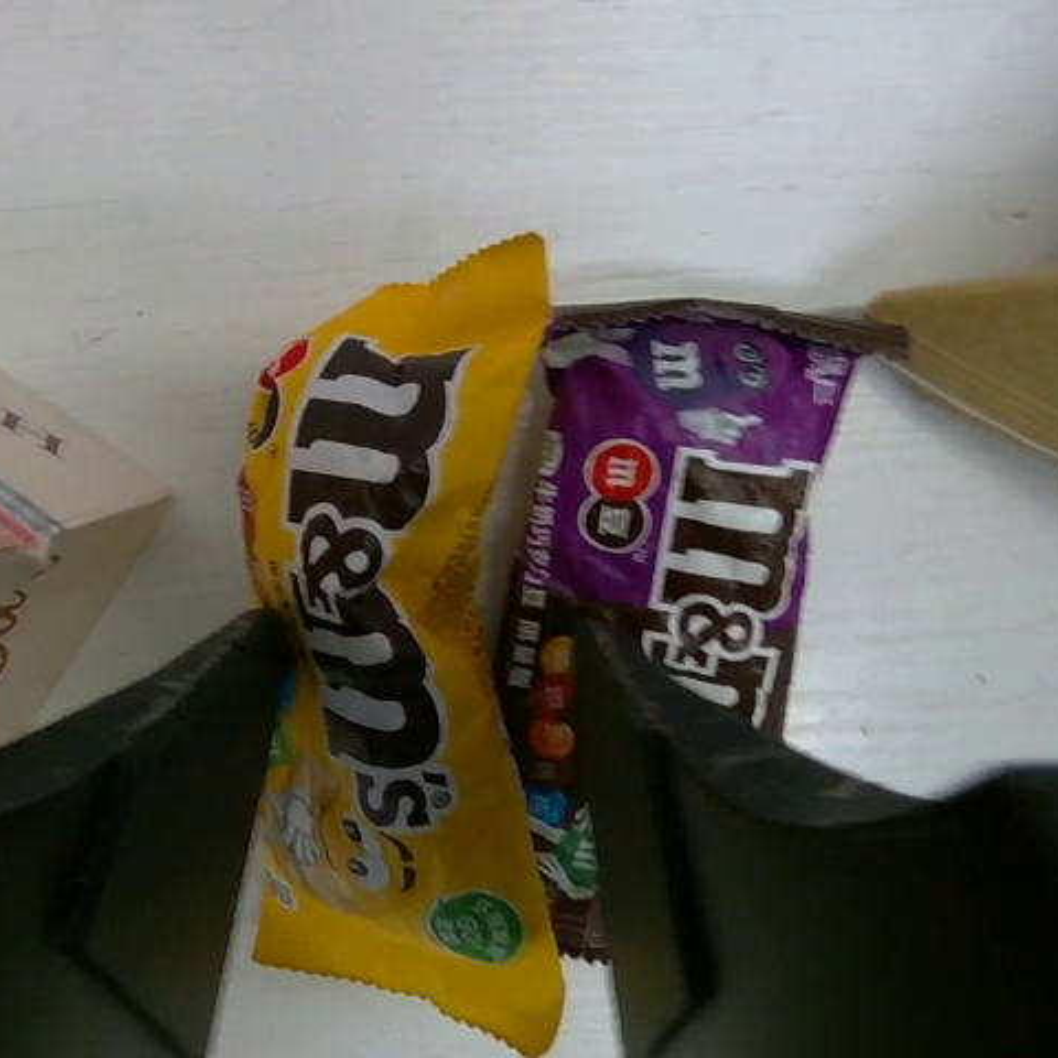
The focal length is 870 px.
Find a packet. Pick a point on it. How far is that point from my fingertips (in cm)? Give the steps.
Where the fingertips would meet: at (424, 635), depth ≈ 14.9 cm
Packet: at (400, 865), depth ≈ 13.7 cm
Ahead = object depth − fingertip depth = 13.7 − 14.9 = -1.2 cm
Right of the fingertips ≈ -0.3 cm
Down from the fingertips ≈ 3.5 cm
Straight-line distance = √(ahead² + right² + down²) = √((-1.2)² + (-0.3)² + 3.5²) = 3.7 cm
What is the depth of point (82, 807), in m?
0.075
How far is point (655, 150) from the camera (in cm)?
15.8
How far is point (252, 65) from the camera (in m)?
0.157
